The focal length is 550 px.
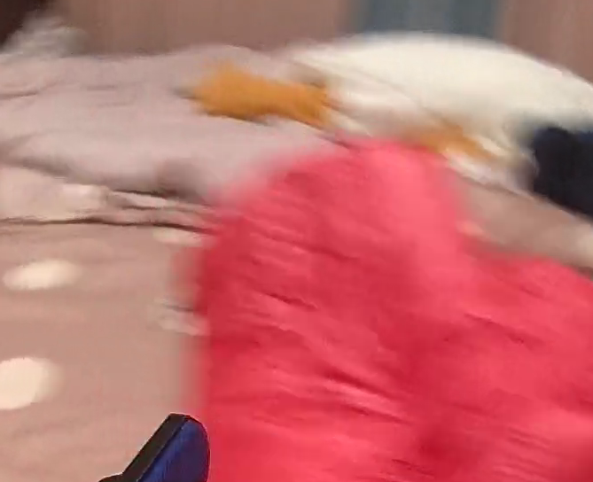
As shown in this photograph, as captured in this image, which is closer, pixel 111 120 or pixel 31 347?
pixel 31 347

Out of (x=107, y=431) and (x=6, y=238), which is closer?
(x=107, y=431)

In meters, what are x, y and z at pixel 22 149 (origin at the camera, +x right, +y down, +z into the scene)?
(-0.462, -0.150, 0.820)

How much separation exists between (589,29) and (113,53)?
1.375 metres

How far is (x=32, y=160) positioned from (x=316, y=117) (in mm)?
465

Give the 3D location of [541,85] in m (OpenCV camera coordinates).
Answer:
(0.386, -0.260, 0.800)

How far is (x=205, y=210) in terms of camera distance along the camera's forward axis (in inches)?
27.29

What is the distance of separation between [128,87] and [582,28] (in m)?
1.112

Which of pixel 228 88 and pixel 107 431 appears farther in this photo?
pixel 228 88

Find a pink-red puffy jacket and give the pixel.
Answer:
(415, 439)

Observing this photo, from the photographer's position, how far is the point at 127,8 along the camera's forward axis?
4.996 feet

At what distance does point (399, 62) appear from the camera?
2.656 ft

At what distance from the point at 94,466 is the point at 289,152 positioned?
49.2 cm

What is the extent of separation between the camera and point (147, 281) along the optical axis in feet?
1.811

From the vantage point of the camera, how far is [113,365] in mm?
429

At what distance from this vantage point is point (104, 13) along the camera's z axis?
1.543 meters

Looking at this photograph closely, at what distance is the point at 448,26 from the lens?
1.286 m

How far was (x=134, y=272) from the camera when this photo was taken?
56.6 cm
